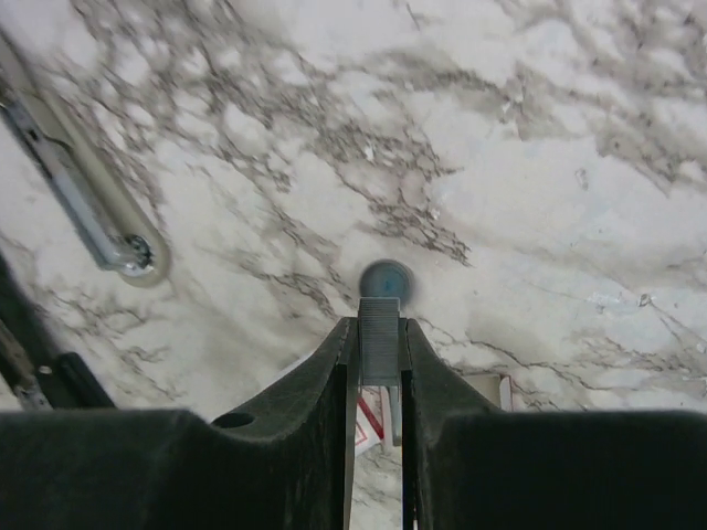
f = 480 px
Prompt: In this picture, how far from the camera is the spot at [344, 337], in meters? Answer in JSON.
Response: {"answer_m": 0.124}

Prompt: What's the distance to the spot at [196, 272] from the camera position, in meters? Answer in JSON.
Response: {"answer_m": 0.326}

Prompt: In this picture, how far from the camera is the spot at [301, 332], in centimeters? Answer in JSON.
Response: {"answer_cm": 31.0}

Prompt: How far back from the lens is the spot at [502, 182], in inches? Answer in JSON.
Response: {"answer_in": 11.0}

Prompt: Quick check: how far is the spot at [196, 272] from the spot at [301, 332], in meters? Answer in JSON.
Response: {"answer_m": 0.081}

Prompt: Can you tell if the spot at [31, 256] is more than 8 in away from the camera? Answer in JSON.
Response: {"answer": true}

